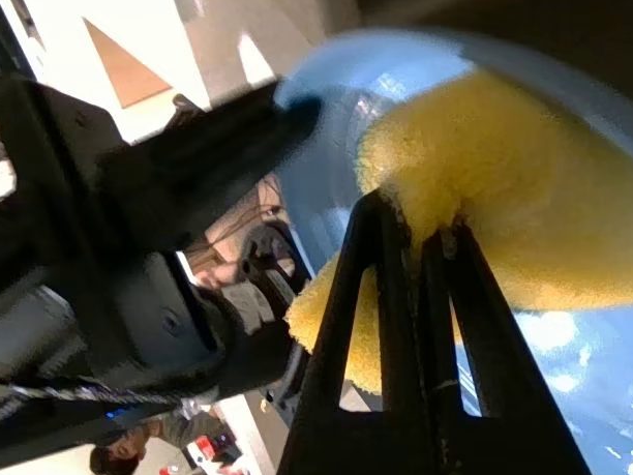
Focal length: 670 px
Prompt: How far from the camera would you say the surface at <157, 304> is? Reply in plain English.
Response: That's 22.6 cm.

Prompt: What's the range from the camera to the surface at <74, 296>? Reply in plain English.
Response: The surface at <74, 296> sits about 21.0 cm away.

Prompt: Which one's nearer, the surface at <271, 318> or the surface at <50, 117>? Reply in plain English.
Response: That would be the surface at <50, 117>.

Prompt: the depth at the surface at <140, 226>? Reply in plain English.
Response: 22.0 cm.

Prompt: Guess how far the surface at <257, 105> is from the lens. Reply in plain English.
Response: Approximately 21.2 cm.

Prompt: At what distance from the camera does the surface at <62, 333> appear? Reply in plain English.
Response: Somewhere near 22.4 cm.

